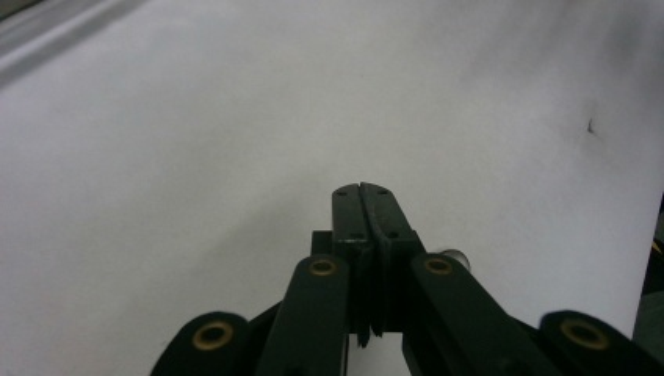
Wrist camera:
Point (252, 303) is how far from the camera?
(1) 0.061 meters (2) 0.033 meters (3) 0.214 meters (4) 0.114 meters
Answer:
(4) 0.114 meters
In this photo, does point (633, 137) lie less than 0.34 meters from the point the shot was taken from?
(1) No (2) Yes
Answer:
(2) Yes
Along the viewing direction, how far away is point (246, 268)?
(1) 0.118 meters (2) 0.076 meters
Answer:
(1) 0.118 meters
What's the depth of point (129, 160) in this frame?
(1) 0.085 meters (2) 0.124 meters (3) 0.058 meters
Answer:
(2) 0.124 meters
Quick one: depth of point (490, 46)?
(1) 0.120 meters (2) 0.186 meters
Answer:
(2) 0.186 meters
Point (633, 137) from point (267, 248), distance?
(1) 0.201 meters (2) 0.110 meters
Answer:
(1) 0.201 meters
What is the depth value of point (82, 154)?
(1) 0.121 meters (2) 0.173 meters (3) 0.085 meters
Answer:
(1) 0.121 meters
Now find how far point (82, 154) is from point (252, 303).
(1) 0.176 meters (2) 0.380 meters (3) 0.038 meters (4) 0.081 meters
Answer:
(4) 0.081 meters
